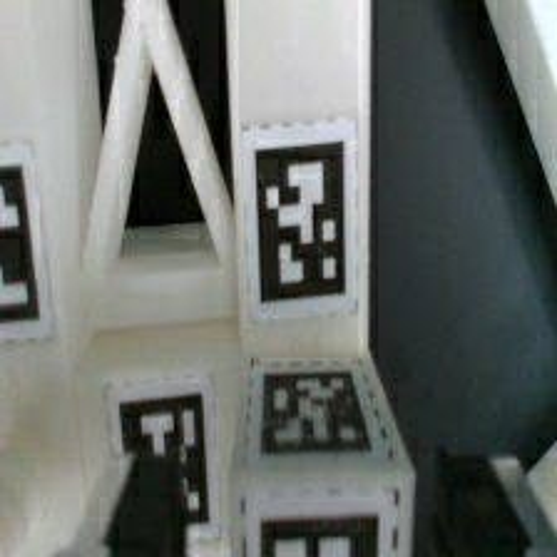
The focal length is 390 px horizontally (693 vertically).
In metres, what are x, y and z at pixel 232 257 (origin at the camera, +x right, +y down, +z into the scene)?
(-0.013, -0.002, 0.101)

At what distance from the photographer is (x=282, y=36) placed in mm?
81

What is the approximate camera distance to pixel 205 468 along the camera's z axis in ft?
0.337

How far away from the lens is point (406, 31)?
0.177m

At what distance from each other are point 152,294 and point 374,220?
12.1 cm

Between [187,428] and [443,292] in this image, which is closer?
[187,428]

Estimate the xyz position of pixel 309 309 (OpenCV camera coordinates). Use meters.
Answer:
(0.006, 0.005, 0.091)

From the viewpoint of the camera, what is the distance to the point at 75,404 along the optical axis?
3.52 inches

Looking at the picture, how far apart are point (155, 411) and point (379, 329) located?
131 millimetres

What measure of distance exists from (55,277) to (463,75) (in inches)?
6.74

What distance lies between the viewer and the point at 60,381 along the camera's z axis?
0.089 meters

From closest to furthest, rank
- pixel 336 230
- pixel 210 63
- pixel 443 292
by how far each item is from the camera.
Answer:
pixel 336 230 → pixel 210 63 → pixel 443 292

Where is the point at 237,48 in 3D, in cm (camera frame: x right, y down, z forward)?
(-0.9, -2.6, 8.0)

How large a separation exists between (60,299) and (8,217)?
15mm

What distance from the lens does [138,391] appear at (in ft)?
0.322

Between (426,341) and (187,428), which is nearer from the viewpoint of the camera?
(187,428)

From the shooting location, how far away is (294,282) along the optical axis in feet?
0.294

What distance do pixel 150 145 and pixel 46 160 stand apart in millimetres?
95

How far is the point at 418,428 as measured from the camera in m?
0.213

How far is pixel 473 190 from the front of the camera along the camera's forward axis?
7.53 inches

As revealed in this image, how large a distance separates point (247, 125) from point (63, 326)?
49 mm

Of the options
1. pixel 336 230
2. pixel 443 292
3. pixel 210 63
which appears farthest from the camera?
pixel 443 292
